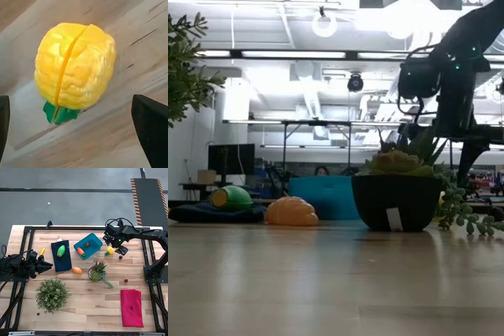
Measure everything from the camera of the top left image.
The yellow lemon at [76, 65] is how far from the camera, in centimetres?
12.3cm.
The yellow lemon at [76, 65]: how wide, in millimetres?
45mm.
